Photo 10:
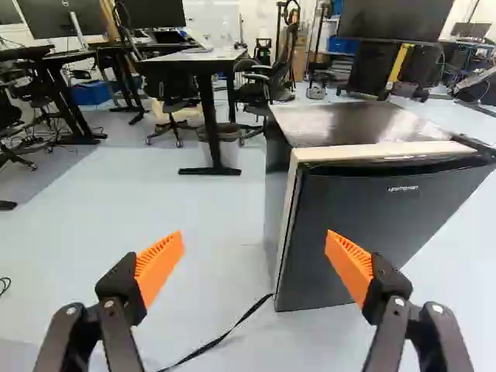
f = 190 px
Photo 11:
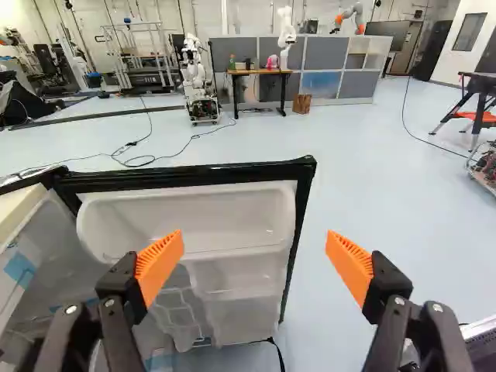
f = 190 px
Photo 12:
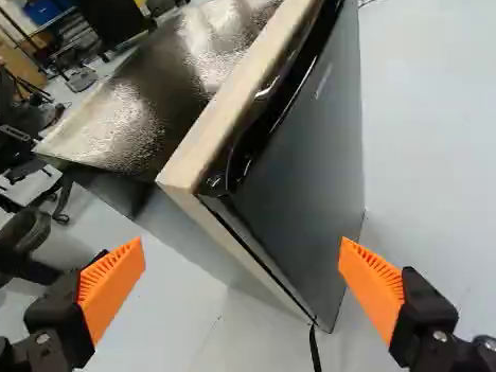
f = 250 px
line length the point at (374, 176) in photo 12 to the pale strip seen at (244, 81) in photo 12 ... 91.5cm
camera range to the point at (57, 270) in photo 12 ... 111.5cm
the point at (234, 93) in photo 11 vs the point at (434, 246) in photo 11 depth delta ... 216.2cm
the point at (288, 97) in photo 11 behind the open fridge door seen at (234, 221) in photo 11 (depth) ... 331.8cm
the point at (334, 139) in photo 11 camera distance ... 248.2cm
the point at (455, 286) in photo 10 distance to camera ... 93.2cm
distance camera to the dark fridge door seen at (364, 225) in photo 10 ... 47.9cm
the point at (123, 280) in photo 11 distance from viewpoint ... 11.0cm
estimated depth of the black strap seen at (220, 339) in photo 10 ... 77.5cm
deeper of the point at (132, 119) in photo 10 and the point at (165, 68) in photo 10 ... the point at (132, 119) in photo 10
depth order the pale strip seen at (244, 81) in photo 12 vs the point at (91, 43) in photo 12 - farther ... the point at (91, 43) in photo 12
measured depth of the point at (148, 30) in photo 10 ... 156.9cm
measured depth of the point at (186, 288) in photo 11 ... 43.8cm
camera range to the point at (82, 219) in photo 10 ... 127.0cm
